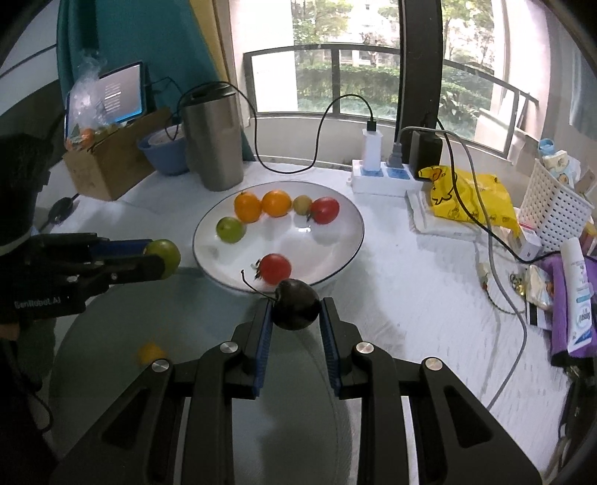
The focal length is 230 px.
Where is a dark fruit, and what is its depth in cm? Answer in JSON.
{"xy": [297, 310], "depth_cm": 11.1}
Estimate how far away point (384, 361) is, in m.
0.07
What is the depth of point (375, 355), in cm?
7.1
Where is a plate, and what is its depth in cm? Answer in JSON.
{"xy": [336, 269], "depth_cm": 18.8}
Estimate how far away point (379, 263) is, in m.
0.22
